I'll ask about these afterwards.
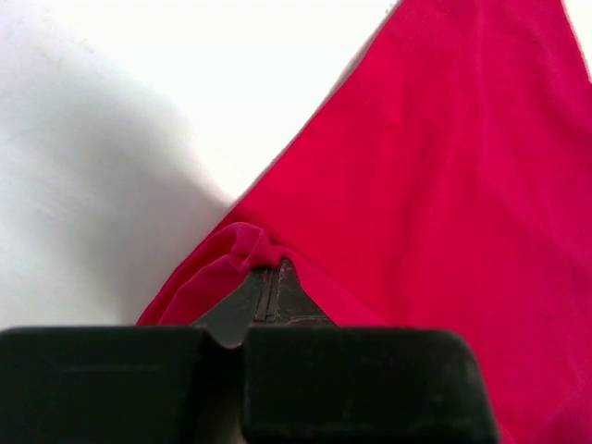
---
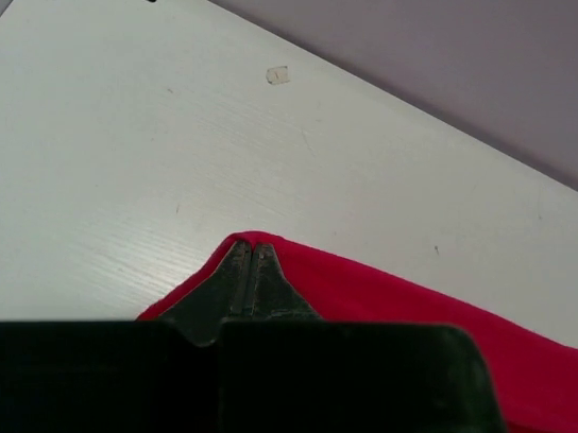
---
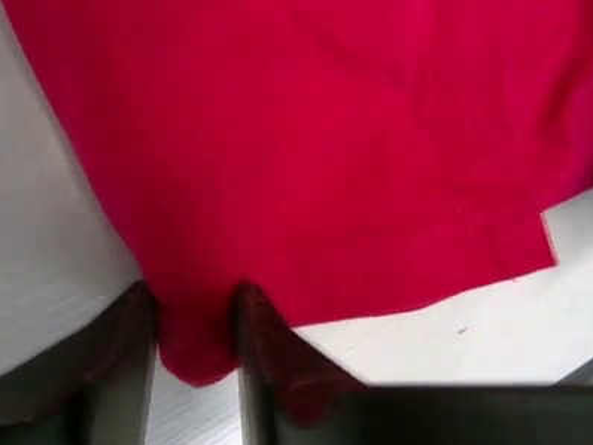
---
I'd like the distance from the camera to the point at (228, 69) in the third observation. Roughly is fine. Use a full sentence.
The z-distance from the camera to the point at (228, 69) in the third observation is 128 millimeters.
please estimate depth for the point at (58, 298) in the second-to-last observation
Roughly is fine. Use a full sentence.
The depth of the point at (58, 298) in the second-to-last observation is 334 millimeters.
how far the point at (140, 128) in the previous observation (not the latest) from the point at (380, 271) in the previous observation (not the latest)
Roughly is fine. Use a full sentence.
Between the point at (140, 128) in the previous observation (not the latest) and the point at (380, 271) in the previous observation (not the latest), the distance is 276 millimeters.
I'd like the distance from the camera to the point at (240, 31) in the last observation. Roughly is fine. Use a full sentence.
The z-distance from the camera to the point at (240, 31) in the last observation is 126 millimeters.
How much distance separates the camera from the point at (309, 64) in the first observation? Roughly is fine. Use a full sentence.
The z-distance from the camera to the point at (309, 64) in the first observation is 182 millimeters.
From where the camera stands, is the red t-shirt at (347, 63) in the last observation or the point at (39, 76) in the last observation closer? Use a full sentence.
Of the red t-shirt at (347, 63) in the last observation and the point at (39, 76) in the last observation, nearest the camera position is the point at (39, 76) in the last observation.
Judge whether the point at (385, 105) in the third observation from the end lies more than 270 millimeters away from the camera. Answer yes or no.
No.
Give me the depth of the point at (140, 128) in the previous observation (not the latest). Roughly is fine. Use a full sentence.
The depth of the point at (140, 128) in the previous observation (not the latest) is 394 millimeters.
